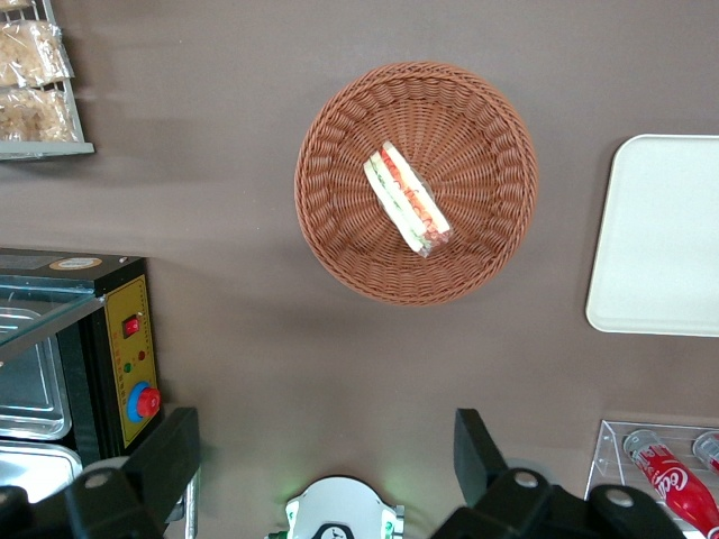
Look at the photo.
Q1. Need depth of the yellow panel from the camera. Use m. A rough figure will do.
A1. 0.62 m

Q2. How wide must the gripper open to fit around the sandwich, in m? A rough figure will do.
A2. 0.05 m

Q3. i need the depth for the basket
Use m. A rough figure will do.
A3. 0.59 m

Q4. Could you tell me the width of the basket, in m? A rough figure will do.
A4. 0.29 m

